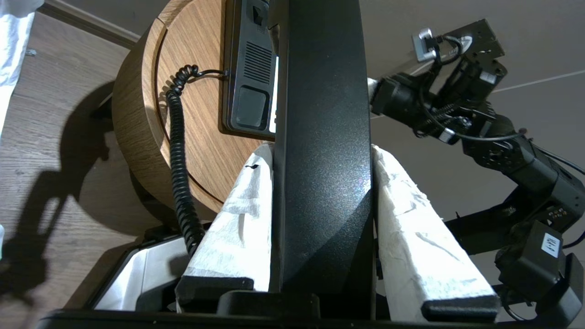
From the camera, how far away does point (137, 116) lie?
373mm

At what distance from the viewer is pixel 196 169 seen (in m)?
0.41

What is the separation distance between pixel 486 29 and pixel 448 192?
0.46 m

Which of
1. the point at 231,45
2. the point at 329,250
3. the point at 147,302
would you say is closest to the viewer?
the point at 329,250

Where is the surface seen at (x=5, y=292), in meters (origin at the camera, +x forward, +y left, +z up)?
(0.694, 0.687, -0.288)

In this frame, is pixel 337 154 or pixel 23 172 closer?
pixel 337 154

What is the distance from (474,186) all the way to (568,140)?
0.24m

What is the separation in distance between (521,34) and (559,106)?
233 millimetres

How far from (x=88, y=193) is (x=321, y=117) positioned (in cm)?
91.6

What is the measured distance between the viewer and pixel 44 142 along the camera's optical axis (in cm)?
73.4

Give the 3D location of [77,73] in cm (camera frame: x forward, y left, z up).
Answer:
(77.2, 57.8, 25.7)

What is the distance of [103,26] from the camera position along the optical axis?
0.75 meters

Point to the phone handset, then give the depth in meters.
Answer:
[322,151], 0.099 meters

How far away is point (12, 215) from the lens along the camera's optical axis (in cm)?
69.9

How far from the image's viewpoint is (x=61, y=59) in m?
0.75

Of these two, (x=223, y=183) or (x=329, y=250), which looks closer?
(x=329, y=250)

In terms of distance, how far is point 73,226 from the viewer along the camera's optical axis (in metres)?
0.78

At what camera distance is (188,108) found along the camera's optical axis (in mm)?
413
